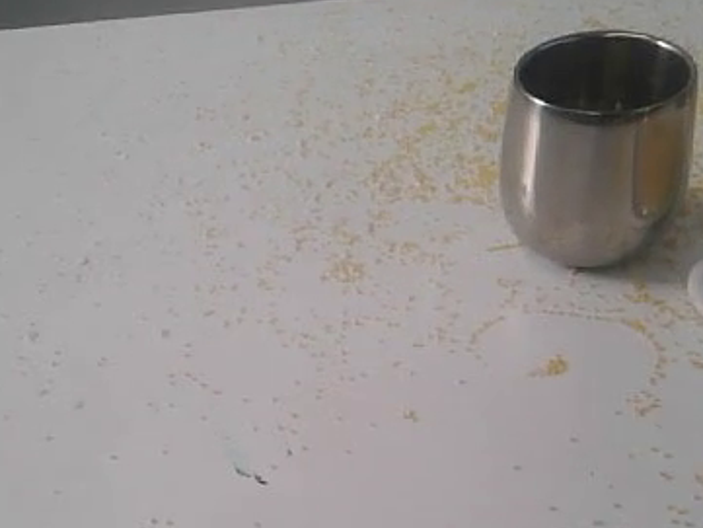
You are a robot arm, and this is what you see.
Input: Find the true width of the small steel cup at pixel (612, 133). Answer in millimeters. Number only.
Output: 72
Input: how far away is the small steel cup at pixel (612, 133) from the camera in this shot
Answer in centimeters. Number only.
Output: 35.1
